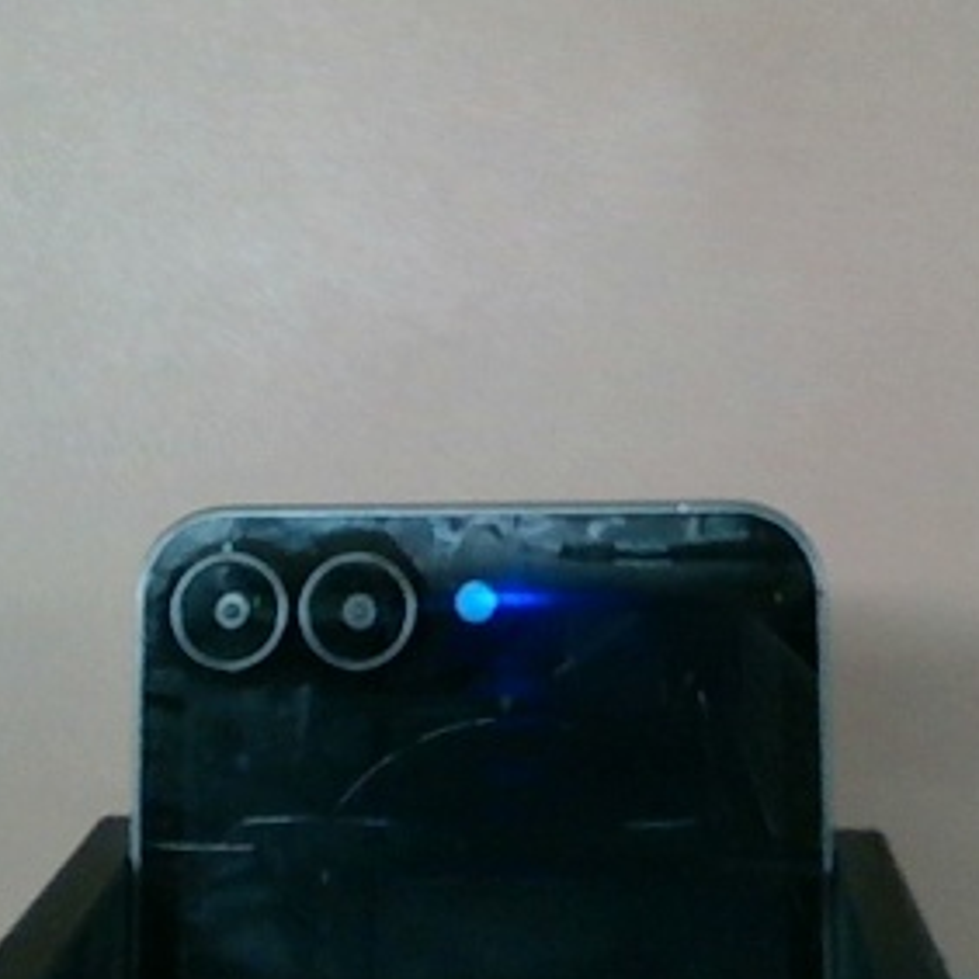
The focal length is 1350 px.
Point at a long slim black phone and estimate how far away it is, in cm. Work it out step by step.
Position in the image: (487, 821)
Edges: (137, 860), (827, 860)
Size in the image = 827 − 137 = 690 px
True size ≈ 7.2 cm
Depth = focal length × true size / size in the image = 1350 × 7.2 / 690 = 14.1 cm
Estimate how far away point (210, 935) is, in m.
0.138
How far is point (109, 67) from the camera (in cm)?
30.6
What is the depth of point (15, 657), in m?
0.301
